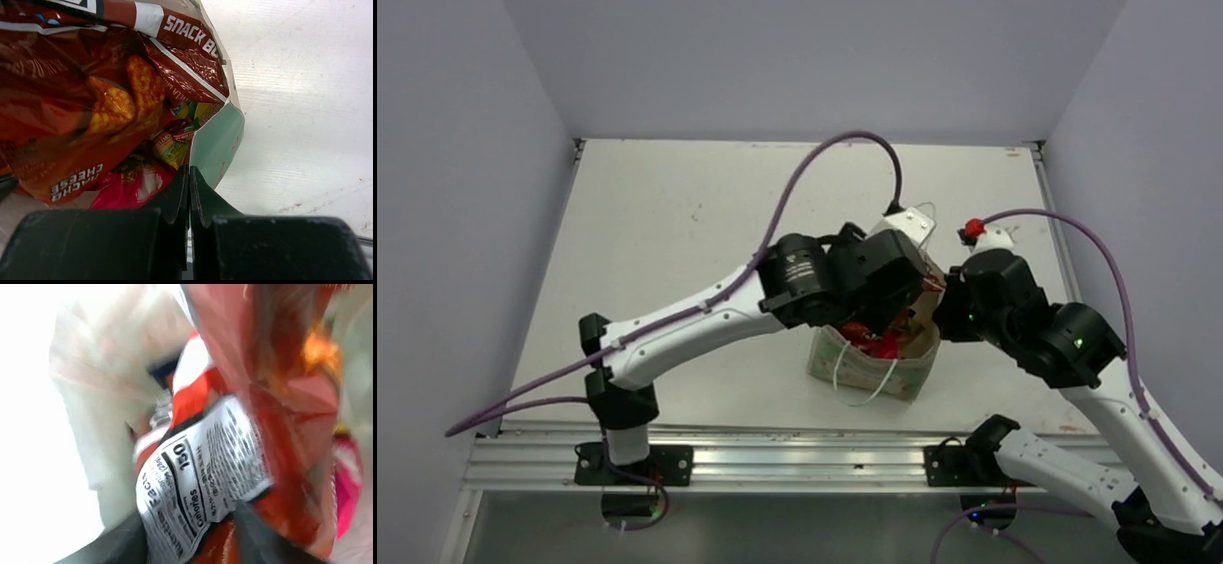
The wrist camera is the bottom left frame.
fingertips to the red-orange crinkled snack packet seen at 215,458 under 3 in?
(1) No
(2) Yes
(2) Yes
